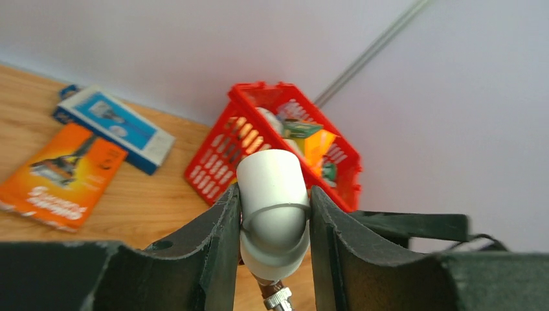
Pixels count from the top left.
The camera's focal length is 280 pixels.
How far are the point at 114,208 and the point at 473,189 from each other? Use centimetres.
About 82.7 centimeters
How far are the point at 35,232 and the point at 145,165 from each other? Use centimetres.
About 20.4 centimeters
How far are the point at 480,259 and the point at 97,83 from each other? Use centimetres.
About 73.2 centimeters
Does the point at 114,208 or the point at 35,232 sit farther from the camera?
The point at 114,208
Of the point at 480,259 and the point at 145,165, which one is farther from the camera?
The point at 145,165
Depth to the point at 97,83, please. Use centimetres.
About 60.6 centimeters
Could you estimate how far the point at 81,40 is from the camera? Use centimetres.
About 52.8 centimeters
